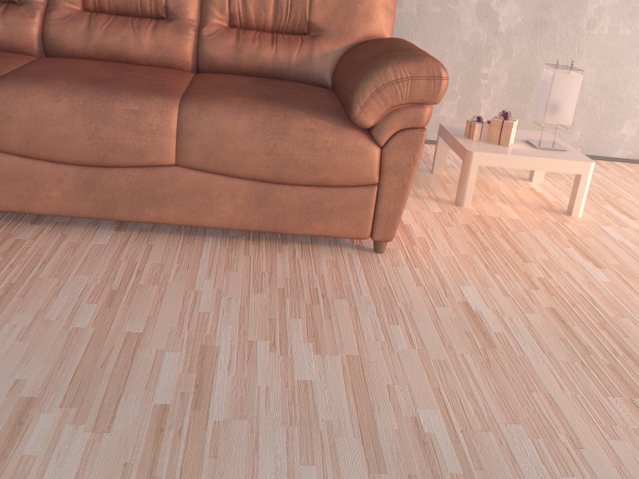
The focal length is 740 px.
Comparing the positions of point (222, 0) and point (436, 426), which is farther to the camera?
point (222, 0)

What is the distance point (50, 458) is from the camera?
4.41 ft

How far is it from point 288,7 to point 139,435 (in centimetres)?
189

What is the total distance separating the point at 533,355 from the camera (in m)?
1.92

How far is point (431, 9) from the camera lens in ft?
12.7

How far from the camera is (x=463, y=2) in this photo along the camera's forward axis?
386cm

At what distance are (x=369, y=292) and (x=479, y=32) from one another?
7.43 feet

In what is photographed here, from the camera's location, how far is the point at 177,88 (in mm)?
2421

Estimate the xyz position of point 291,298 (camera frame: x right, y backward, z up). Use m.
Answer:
(-0.08, -2.08, -0.17)

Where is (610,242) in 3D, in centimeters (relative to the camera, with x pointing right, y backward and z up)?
(112, -285, -1)

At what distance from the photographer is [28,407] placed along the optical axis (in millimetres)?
1478

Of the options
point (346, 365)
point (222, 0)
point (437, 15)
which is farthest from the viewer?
point (437, 15)

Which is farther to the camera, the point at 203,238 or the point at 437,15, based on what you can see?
the point at 437,15

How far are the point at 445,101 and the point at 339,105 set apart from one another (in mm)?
1662

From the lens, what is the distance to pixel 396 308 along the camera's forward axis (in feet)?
6.87

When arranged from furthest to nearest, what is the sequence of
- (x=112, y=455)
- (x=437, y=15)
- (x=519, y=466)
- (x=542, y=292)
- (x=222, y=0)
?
1. (x=437, y=15)
2. (x=222, y=0)
3. (x=542, y=292)
4. (x=519, y=466)
5. (x=112, y=455)

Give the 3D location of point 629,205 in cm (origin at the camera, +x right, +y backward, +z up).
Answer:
(142, -338, 15)

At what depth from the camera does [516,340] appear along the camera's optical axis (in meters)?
1.99

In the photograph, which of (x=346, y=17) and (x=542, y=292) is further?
(x=346, y=17)

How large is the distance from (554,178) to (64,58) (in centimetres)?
234

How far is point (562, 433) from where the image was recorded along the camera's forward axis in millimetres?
1597

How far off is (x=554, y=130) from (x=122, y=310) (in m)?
3.00

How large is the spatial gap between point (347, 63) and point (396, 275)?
826 mm
